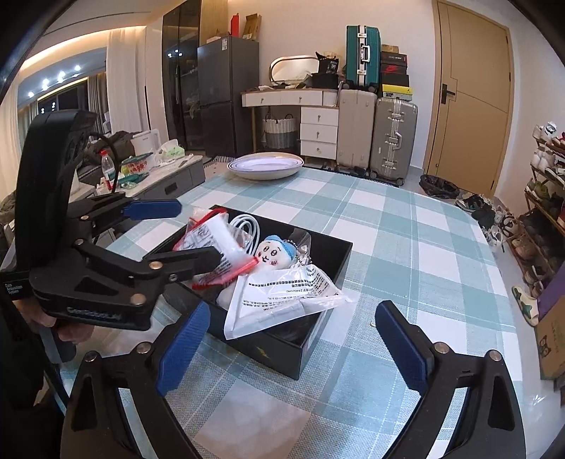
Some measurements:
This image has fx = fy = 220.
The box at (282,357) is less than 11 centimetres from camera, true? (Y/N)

N

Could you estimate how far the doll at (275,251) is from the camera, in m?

0.183 metres

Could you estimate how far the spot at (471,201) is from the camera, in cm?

132.0 centimetres

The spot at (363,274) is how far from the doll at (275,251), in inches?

5.6 inches

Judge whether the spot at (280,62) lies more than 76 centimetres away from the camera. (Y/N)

Y

